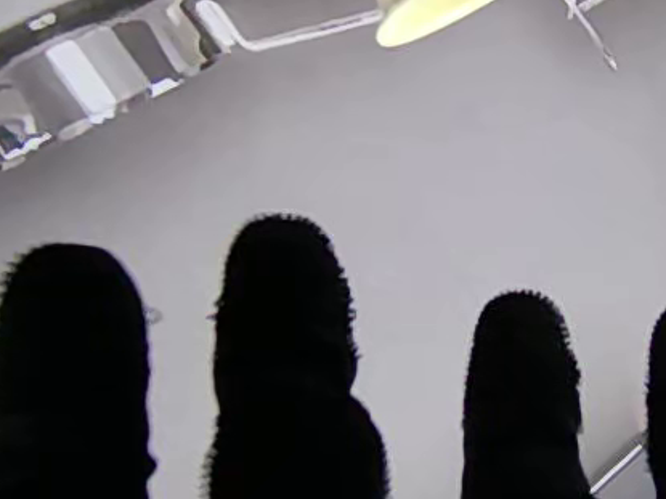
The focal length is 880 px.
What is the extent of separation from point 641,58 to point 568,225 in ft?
0.394

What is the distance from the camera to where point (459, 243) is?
0.459 metres

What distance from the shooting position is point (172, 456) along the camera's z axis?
416 millimetres

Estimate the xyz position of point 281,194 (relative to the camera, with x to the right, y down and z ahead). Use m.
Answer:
(-0.023, -0.027, 0.445)

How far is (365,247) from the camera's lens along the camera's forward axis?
1.470 ft

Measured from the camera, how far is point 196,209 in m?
0.437

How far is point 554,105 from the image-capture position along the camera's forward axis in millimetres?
485

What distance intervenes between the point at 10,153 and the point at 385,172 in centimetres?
17.6

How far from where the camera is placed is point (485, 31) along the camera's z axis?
0.484 m

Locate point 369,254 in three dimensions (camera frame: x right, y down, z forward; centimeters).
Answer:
(2.1, 0.2, 44.8)

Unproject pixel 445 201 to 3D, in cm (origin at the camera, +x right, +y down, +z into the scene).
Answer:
(6.1, -2.6, 46.1)

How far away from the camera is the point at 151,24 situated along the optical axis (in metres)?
0.448

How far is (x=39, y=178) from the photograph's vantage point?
428 mm

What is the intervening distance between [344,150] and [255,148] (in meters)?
0.045

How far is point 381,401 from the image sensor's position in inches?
17.15

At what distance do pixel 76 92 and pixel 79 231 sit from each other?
66 mm
